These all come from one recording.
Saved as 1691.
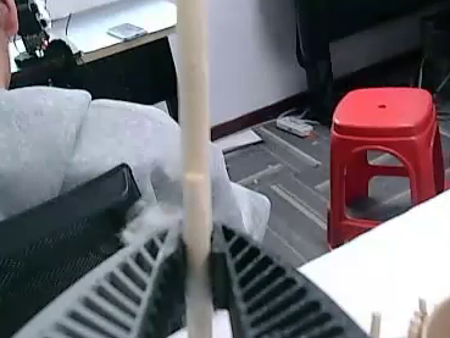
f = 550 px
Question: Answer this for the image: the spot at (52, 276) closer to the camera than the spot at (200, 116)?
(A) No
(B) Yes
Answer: A

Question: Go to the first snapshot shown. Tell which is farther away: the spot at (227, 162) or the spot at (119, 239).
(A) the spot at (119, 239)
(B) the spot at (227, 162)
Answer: B

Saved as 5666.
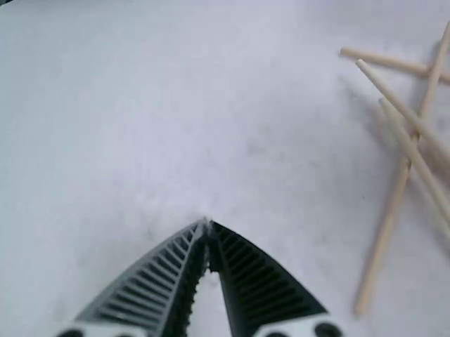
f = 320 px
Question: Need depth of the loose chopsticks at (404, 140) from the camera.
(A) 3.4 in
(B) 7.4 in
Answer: B

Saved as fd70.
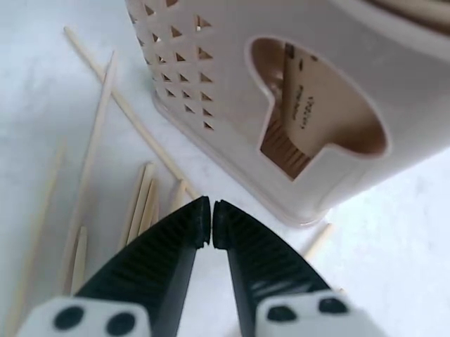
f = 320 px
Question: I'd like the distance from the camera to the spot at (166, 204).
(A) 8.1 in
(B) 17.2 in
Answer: A

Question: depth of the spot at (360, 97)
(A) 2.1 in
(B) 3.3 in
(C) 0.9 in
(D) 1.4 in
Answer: B

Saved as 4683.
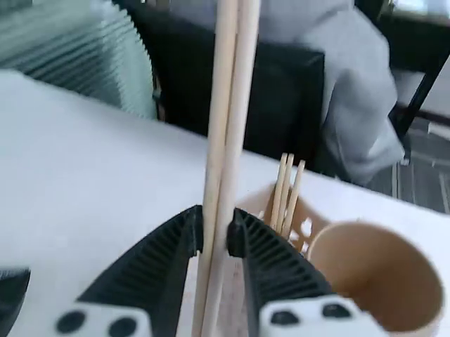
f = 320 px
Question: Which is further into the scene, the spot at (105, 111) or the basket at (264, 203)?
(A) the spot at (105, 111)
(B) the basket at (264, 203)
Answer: A

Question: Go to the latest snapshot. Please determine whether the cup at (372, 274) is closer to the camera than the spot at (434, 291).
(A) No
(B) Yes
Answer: A

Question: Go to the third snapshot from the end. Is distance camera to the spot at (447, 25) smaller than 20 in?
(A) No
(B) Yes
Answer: B

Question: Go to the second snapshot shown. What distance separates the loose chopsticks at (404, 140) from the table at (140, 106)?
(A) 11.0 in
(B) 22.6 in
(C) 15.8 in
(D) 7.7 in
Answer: D

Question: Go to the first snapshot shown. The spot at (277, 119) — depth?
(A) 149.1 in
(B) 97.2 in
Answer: B

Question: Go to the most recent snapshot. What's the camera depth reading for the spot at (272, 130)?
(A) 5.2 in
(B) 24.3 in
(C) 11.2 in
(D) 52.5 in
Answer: B

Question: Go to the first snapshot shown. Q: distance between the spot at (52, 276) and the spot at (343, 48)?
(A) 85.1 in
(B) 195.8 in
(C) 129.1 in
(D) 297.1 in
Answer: A

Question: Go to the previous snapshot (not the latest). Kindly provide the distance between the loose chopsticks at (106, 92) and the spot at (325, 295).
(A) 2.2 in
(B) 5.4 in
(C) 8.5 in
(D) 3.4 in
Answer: C

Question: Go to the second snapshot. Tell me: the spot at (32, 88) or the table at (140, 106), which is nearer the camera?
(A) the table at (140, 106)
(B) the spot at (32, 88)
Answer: A

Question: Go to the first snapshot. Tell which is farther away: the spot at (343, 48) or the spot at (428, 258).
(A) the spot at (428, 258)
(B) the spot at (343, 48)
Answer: B

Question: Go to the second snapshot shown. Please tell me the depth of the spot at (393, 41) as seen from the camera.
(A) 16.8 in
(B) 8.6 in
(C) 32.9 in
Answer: B

